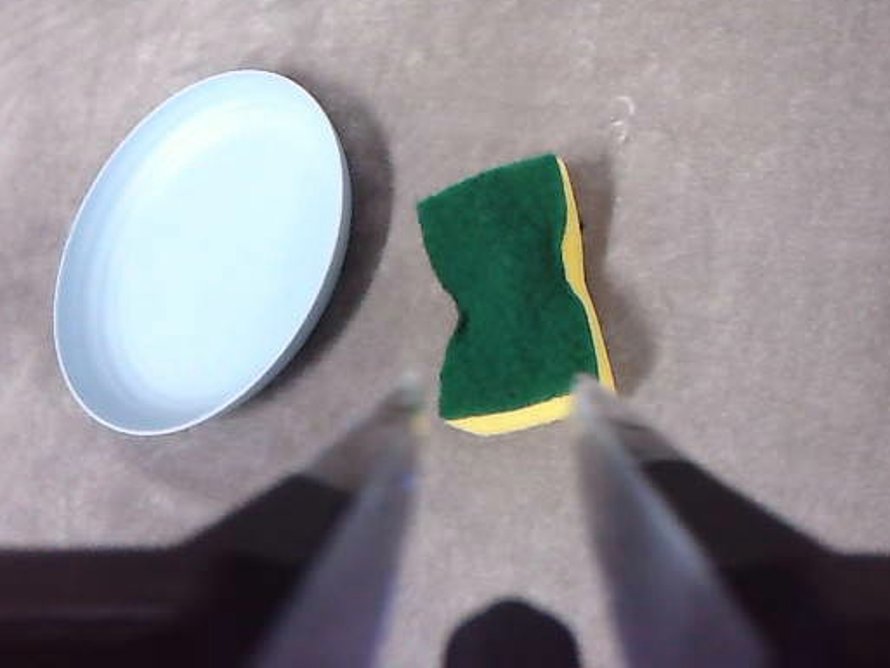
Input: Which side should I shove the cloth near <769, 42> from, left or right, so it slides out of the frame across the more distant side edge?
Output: right
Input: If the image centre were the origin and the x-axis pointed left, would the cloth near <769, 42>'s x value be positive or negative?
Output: negative
